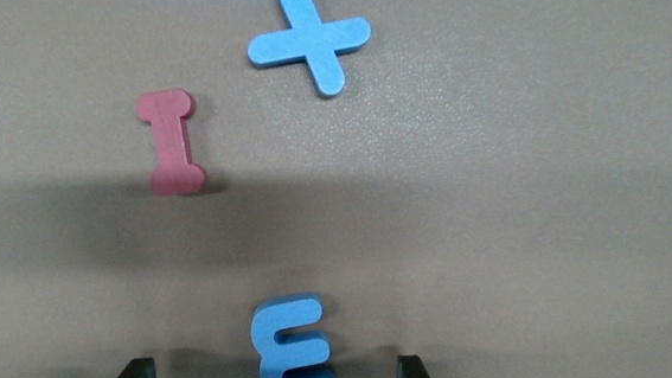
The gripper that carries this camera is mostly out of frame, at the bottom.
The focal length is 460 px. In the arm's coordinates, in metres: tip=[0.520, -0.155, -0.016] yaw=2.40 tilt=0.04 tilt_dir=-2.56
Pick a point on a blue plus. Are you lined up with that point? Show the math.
Blue plus: at (313, 40)
Where the gripper would land: (276, 369)
Gap right in the picture ≈ 0.014 m
Gap up in the picture ≈ 0.111 m
Picture right, in the arm's axes = (cos(yaw), sin(yaw)) = (cos(2.40), sin(2.40)) = (-0.737, 0.675)
Picture up, in the arm's axes = (-sin(yaw), cos(yaw)) = (-0.675, -0.737)
Move = gap right × picture right + gap up × picture up = 0.014 × (-0.737, 0.675) + 0.111 × (-0.675, -0.737) = (-0.085, -0.072) m
Target = tip + move = (0.520, -0.155) + (-0.085, -0.072) = (0.435, -0.227) m
Length of the move = √((-0.085)² + (-0.072)²) = 0.111 m
Lined up (within 0.02 m)? 0.111 ≥ 0.02, so no
